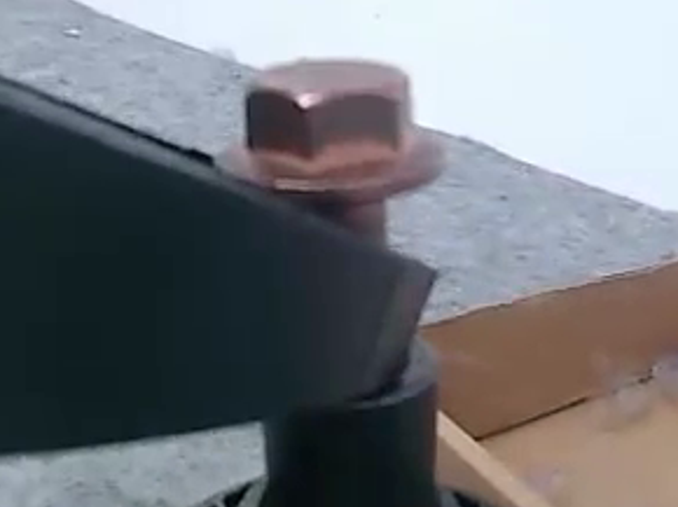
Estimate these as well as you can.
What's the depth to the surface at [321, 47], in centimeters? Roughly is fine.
It's 61 cm away.

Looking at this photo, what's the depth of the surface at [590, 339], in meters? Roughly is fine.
It's roughly 0.33 m from the lens.

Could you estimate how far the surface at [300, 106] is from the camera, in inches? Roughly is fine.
Looks like 4 in.

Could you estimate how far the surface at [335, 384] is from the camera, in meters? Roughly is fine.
That's 0.10 m.

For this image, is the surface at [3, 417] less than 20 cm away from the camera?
Yes

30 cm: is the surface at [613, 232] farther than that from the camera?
Yes

